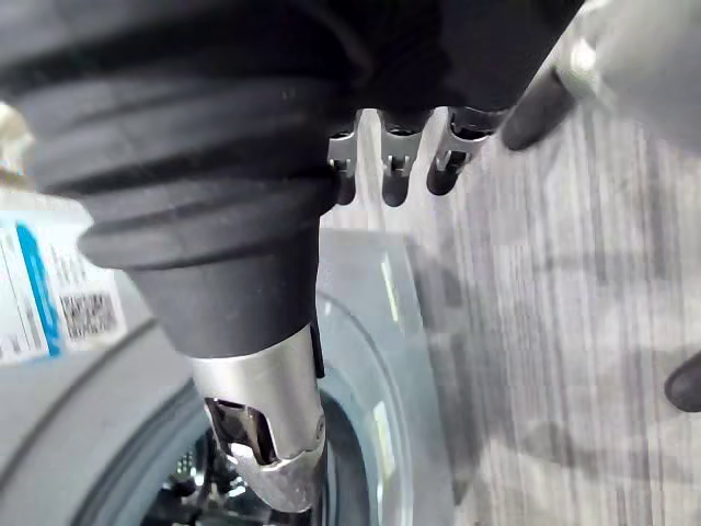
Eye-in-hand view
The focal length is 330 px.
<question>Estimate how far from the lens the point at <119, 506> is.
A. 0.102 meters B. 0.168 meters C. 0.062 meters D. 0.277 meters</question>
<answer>B.</answer>
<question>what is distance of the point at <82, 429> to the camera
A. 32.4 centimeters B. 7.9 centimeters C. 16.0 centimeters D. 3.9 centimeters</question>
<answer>C.</answer>
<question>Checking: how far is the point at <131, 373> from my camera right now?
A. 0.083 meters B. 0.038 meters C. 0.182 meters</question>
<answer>C.</answer>
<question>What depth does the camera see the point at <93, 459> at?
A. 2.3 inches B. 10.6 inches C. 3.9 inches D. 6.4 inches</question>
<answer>D.</answer>
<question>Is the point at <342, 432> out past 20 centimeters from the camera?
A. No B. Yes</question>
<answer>B.</answer>
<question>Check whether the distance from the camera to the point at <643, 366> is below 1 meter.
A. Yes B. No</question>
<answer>A.</answer>
